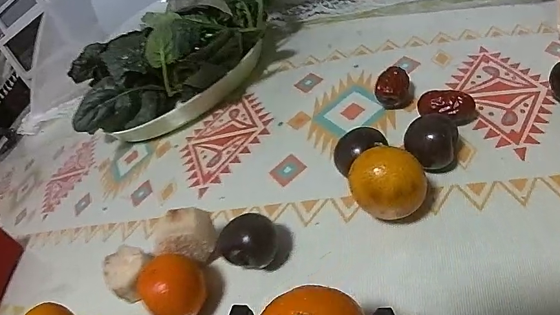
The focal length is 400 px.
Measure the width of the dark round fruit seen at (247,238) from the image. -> 28 millimetres
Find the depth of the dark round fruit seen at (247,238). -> 175 millimetres
